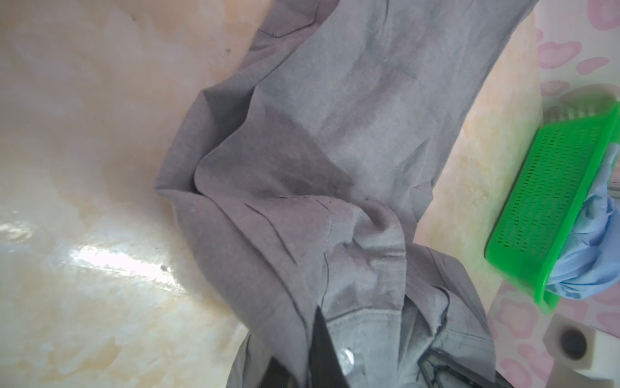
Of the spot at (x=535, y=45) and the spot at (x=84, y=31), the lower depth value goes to the spot at (x=84, y=31).
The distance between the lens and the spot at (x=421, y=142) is 8.8 inches.
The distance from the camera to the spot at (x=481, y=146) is 13.6 inches.
